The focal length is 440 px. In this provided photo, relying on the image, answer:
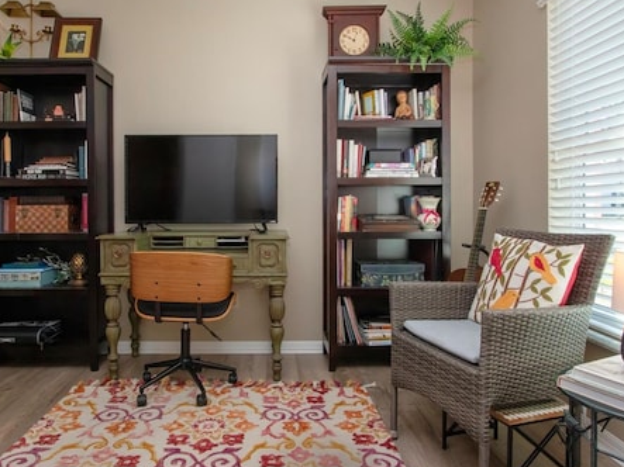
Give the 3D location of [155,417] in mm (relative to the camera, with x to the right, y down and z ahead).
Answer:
(-773, 902, 2106)

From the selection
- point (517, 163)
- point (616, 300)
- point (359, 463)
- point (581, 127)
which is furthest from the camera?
point (517, 163)

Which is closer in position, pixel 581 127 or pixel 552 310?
pixel 552 310

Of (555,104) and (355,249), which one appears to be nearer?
(555,104)

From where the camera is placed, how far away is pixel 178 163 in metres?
2.86

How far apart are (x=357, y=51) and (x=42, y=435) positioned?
2.73 metres

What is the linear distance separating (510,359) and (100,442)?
5.56 ft

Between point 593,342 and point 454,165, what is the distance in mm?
1550

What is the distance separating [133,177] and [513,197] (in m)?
2.40

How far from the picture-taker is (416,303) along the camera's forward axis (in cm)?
210

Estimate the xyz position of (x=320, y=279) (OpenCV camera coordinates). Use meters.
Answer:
(0.05, 0.33, 3.17)

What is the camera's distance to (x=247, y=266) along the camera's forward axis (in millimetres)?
2647

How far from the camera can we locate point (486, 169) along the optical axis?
3051 millimetres

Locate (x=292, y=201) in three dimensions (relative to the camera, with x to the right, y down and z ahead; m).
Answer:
(-0.15, -0.23, 3.11)

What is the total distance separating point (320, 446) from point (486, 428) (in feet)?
2.30

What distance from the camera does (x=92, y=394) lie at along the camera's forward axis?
233 cm

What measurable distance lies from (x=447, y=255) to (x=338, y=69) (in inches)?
53.7

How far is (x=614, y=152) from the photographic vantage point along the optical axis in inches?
76.7

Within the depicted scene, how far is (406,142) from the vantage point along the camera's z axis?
3136 mm

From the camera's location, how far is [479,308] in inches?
79.6

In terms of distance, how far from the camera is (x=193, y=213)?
114 inches

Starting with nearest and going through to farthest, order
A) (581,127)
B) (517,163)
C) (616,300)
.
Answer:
(616,300) < (581,127) < (517,163)

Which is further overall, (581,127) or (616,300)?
(581,127)
